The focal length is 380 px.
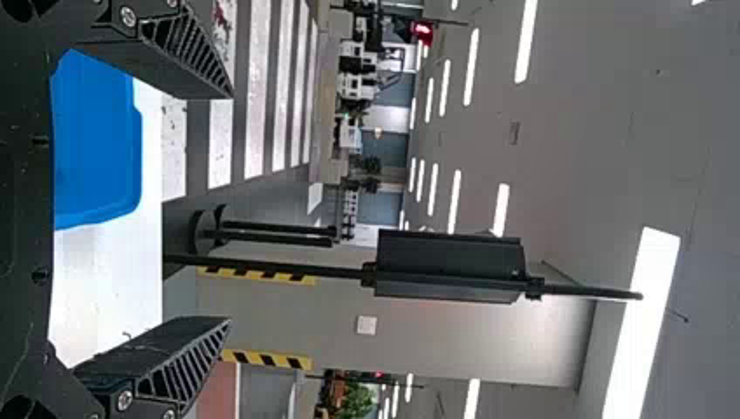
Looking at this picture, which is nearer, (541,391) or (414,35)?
(541,391)

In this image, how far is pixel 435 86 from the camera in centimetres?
742.9

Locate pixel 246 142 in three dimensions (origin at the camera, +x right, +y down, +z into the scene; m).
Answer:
(-1.015, -0.534, 3.091)

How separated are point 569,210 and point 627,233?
0.650m

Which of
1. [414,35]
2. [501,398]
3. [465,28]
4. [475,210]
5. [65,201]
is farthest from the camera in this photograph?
[414,35]

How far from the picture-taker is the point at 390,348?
96.60 inches

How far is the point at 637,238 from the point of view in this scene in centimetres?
211.2

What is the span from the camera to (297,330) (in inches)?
96.15

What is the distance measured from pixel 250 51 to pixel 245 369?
2750mm

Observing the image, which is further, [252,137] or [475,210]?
[475,210]

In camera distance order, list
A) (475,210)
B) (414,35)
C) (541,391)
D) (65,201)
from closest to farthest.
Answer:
(65,201) → (541,391) → (475,210) → (414,35)

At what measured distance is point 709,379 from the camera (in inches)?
63.66

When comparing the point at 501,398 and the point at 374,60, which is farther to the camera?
the point at 374,60

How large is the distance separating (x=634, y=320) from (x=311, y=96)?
15.891ft

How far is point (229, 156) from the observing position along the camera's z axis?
9.052 ft

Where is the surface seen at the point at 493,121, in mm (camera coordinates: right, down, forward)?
(1538, -1086, 4751)

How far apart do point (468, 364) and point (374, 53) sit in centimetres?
602.2

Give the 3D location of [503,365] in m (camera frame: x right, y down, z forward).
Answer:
(0.867, 1.038, 2.460)

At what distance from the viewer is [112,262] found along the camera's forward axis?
505mm

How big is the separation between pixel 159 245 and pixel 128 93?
291mm

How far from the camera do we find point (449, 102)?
711.6 centimetres

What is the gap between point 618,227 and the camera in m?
2.283

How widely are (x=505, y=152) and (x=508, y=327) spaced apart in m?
2.362
